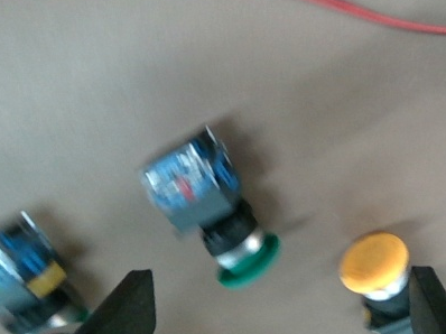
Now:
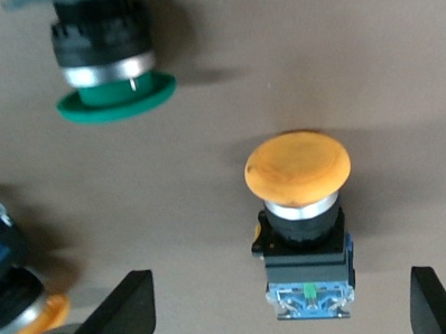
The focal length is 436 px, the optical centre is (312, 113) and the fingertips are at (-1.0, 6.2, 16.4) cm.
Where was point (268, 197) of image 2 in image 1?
[362, 290]
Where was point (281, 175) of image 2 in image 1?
[364, 272]
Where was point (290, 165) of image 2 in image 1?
[367, 263]
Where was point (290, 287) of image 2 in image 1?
out of view
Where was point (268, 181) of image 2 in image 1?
[357, 279]
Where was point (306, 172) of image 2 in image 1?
[379, 264]
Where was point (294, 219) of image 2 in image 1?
[385, 297]
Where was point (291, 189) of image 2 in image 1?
[374, 279]
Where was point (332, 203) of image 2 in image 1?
[405, 278]
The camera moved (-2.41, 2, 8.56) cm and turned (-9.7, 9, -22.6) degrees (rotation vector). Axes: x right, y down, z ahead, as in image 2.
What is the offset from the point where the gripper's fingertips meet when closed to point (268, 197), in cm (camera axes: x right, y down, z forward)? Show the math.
In image 1: (362, 290)
Lens distortion: small
With the camera's turn undone = (362, 290) rotated by (9.7, -9, 22.6) degrees = (240, 203)
Shift in x = 240 − 268 = -28 px
Pixels from centre = 240 − 312 = -72 px
Depth = (focal length × move right − pixels from centre × move ahead) ÷ shift = (436 × (-2.41) − (-72) × 8.56) ÷ (-28) = (-1050.76 − (-616.32)) ÷ (-28) = -434.44 ÷ (-28) = 15.5 cm
Right of the camera = (x − centre x) × depth ÷ focal length = (268 − 312) × 15.5 ÷ 436 = -1.6 cm
Down from the camera = (y − centre y) × depth ÷ focal length = (197 − 113) × 15.5 ÷ 436 = 3.0 cm
Offset = (right, down, depth) − fingertips = (-1.6, 3.0, 15.5) − (-1.0, 6.2, 16.4) = (-0.6, -3.2, -0.9) cm
If I closed now, would that point be between the fingertips? no
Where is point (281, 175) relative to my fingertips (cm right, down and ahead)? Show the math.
In image 1: (364, 272)
Lens distortion: small
With the camera's turn undone = (364, 272) rotated by (9.7, -9, 22.6) degrees = (248, 189)
Shift in x = 248 − 281 = -33 px
Pixels from centre = 248 − 312 = -64 px
Depth = (focal length × move right − pixels from centre × move ahead) ÷ shift = (436 × (-2.41) − (-64) × 8.56) ÷ (-33) = (-1050.76 − (-547.84)) ÷ (-33) = -502.92 ÷ (-33) = 15.2 cm
Right of the camera = (x − centre x) × depth ÷ focal length = (281 − 312) × 15.2 ÷ 436 = -1.1 cm
Down from the camera = (y − centre y) × depth ÷ focal length = (175 − 113) × 15.2 ÷ 436 = 2.2 cm
Offset = (right, down, depth) − fingertips = (-1.1, 2.2, 15.2) − (-1.0, 6.2, 16.4) = (-0.1, -4.0, -1.2) cm
If I closed now, would that point be between the fingertips? no
